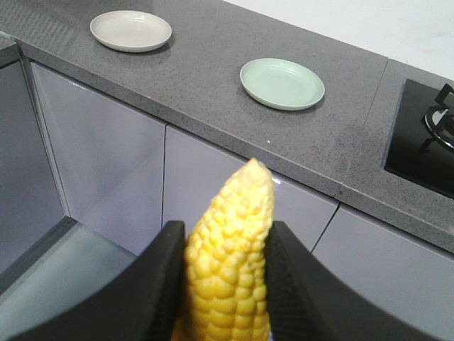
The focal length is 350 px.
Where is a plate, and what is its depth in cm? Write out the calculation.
Location: (128, 31)
Edge pixels: (91, 31), (171, 31)
Size in pixels = 171 - 91 = 80 px
Real size ≈ 19.4 cm
Depth = focal length × real size / size in pixels = 350 × 19.4 / 80 = 84.9 cm
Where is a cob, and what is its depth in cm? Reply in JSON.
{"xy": [224, 288], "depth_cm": 9.5}
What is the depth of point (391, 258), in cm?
70.4
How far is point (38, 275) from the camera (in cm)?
132.2
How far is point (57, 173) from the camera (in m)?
1.176
